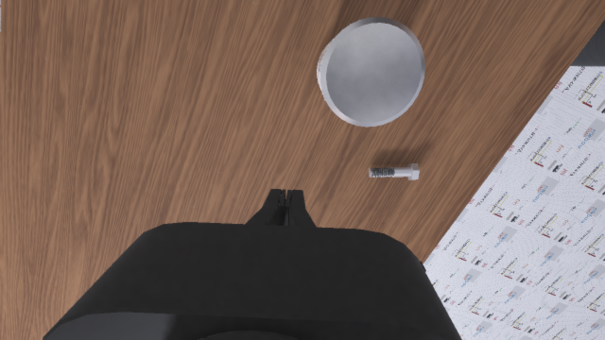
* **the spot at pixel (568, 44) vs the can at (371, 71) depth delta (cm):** 8.9
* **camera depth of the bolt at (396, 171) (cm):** 31.8
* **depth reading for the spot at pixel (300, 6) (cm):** 27.1
